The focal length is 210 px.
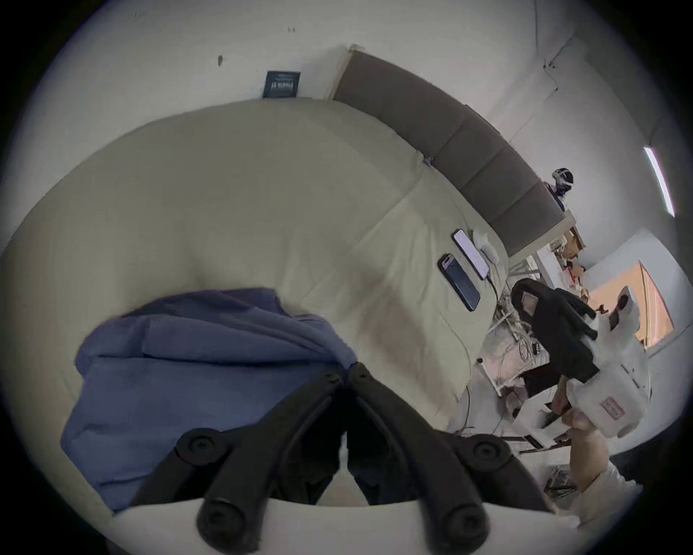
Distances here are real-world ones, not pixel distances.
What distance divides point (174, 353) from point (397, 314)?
0.329 m

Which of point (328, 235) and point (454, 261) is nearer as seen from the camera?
point (328, 235)

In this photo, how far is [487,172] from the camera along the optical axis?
1.772 ft

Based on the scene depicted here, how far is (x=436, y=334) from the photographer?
35.1cm

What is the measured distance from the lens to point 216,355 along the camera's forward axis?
0.184 metres

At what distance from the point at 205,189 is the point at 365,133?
22.24 inches

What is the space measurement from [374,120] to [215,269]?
0.815 m

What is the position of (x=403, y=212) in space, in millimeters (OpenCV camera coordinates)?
(135, -158, 463)

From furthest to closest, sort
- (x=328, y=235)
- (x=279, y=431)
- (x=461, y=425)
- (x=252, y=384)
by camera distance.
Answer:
(x=461, y=425), (x=328, y=235), (x=252, y=384), (x=279, y=431)

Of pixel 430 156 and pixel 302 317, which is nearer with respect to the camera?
pixel 302 317

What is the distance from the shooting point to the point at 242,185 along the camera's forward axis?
32.5cm

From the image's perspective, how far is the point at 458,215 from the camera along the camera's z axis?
0.572 m

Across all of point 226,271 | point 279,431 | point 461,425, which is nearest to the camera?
point 279,431

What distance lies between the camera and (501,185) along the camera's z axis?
0.526 metres

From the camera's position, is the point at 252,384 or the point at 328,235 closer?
the point at 252,384

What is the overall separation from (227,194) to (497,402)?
6.482 ft

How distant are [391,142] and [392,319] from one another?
63.1 cm

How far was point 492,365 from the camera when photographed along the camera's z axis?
1227 mm

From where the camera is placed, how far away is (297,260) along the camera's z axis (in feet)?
0.996

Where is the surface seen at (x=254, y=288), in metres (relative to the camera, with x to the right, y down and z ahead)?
(-0.124, 0.014, 0.256)

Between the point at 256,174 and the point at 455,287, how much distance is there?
19.39 inches

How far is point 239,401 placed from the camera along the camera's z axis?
17.8cm

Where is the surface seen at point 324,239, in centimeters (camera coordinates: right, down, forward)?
(-3.8, -6.5, 34.0)
